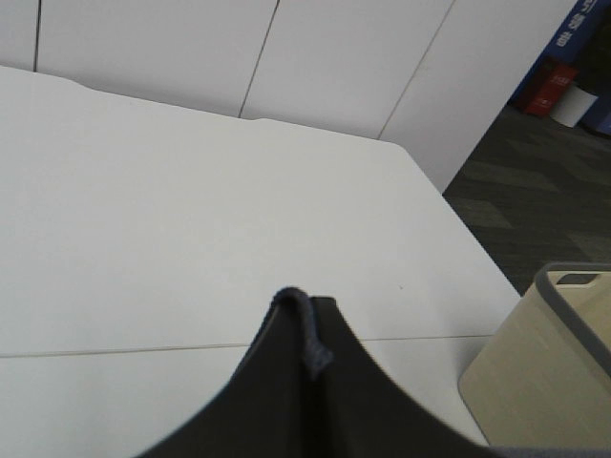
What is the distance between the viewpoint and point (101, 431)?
0.442 m

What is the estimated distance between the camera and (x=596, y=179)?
3.977 metres

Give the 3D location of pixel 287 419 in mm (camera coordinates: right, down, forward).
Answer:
(-2, 30, 68)

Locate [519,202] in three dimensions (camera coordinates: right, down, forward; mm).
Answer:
(1394, -36, 3060)

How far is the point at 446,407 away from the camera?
0.613m

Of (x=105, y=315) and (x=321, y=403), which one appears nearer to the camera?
(x=321, y=403)

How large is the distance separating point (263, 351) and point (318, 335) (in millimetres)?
12

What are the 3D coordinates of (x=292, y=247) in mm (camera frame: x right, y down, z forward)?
(-18, 63, 754)

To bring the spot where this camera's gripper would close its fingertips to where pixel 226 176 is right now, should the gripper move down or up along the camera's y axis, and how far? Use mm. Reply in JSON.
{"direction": "up", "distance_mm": 90}

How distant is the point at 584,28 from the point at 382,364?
5.170 metres

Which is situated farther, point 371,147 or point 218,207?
point 371,147

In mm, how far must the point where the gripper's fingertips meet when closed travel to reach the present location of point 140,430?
411

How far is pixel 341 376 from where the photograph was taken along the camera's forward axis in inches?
3.19

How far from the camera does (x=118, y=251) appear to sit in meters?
0.621

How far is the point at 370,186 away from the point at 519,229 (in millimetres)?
2069

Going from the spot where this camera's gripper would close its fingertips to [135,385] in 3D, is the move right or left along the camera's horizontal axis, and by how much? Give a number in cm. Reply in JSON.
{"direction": "left", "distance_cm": 17.3}

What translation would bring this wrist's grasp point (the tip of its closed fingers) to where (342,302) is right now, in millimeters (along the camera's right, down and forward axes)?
(57, 108, 574)

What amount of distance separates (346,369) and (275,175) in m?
0.831

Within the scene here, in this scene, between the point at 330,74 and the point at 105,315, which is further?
the point at 330,74

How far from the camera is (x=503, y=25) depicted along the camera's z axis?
1198 mm

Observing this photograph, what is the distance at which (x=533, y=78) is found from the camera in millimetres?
4760

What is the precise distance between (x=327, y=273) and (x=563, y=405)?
0.347 meters

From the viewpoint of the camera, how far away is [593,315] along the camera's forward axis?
699mm

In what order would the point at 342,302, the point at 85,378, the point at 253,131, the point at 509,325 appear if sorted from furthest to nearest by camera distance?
1. the point at 253,131
2. the point at 342,302
3. the point at 509,325
4. the point at 85,378

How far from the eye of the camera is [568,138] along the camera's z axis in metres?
4.697

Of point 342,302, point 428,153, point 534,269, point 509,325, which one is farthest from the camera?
point 534,269

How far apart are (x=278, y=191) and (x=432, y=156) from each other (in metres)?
0.709
